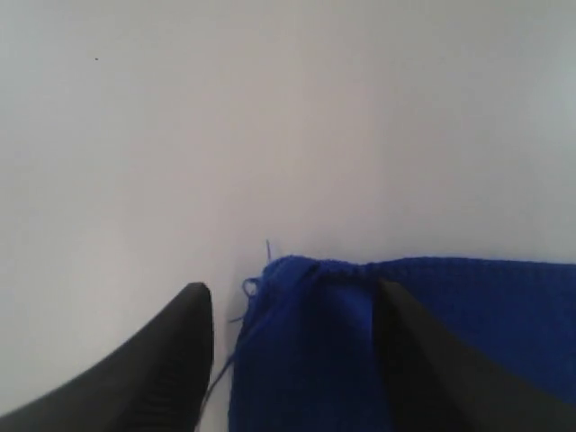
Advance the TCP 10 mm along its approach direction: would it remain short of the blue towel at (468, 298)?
Yes.

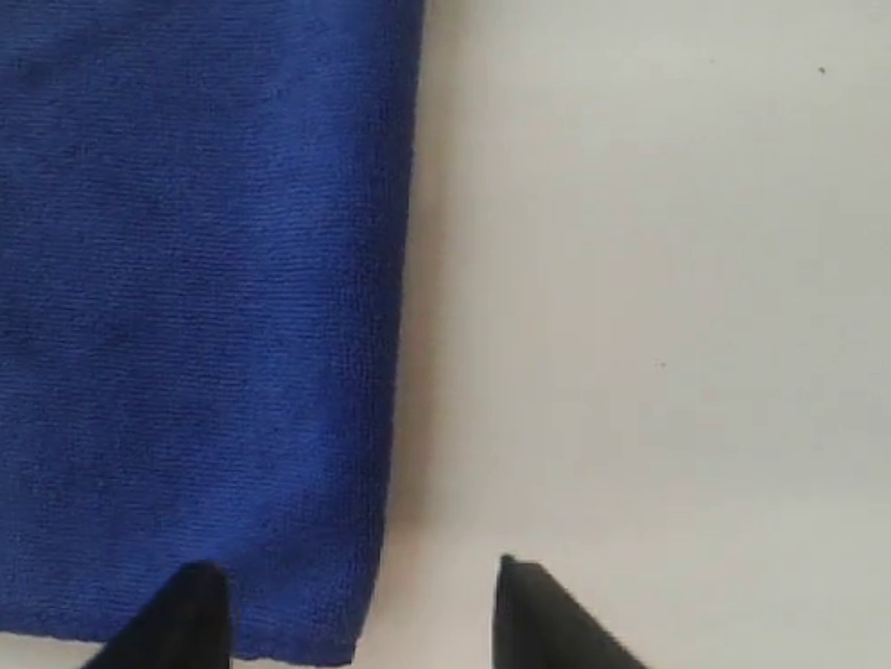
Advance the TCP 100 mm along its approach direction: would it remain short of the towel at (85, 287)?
No.

